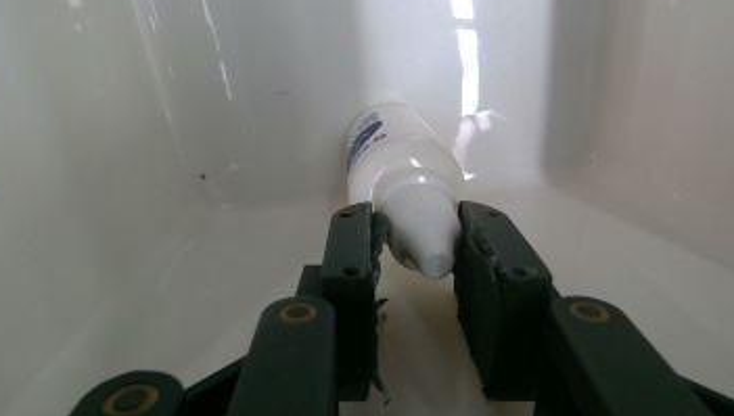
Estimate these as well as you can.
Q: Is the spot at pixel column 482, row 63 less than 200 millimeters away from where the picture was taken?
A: yes
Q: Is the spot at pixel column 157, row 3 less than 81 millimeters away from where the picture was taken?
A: no
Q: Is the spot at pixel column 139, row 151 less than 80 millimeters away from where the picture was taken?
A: no
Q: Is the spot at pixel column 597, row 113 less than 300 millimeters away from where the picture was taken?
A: yes
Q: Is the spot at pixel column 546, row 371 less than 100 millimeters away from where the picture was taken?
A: yes
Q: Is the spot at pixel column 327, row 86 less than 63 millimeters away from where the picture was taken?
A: no
